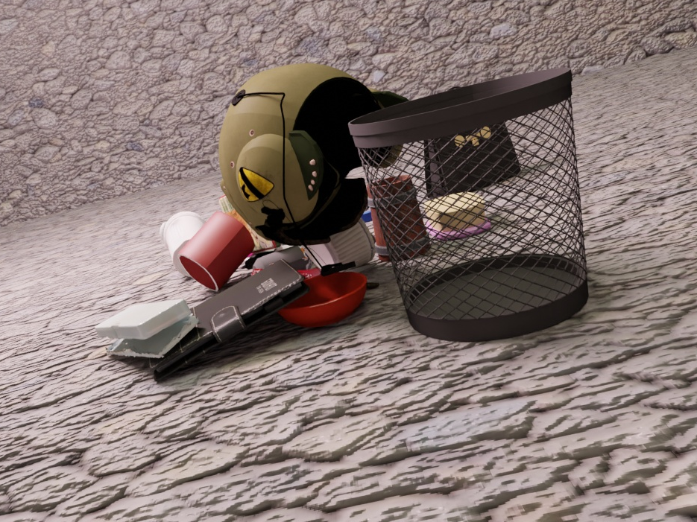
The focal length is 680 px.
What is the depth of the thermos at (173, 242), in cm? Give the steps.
Edge pixels: (194, 212), (178, 271)
Real size across the view ≈ 11.8 cm
Apparent size = √((194 - 178)² + (271 - 212)²) = 61 px
Depth = focal length × real size / apparent size = 680 × 11.8 / 61 = 131.5 cm
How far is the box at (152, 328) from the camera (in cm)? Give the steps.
Edge pixels: (96, 332), (197, 319)
Real size across the view ≈ 12.8 cm
Apparent size = √((197 - 96)² + (332 - 319)²) = 102 px
Depth = focal length × real size / apparent size = 680 × 12.8 / 102 = 85.3 cm
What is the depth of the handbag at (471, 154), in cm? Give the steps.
Edge pixels: (425, 173), (515, 149)
Real size across the view ≈ 18.0 cm
Apparent size = √((515 - 425)² + (173 - 149)²) = 93 px
Depth = focal length × real size / apparent size = 680 × 18.0 / 93 = 131.6 cm
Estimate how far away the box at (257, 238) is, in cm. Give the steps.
Edge pixels: (218, 199), (274, 250)
Real size across the view ≈ 12.4 cm
Apparent size = √((274 - 218)² + (250 - 199)²) = 76 px
Depth = focal length × real size / apparent size = 680 × 12.4 / 76 = 110.9 cm
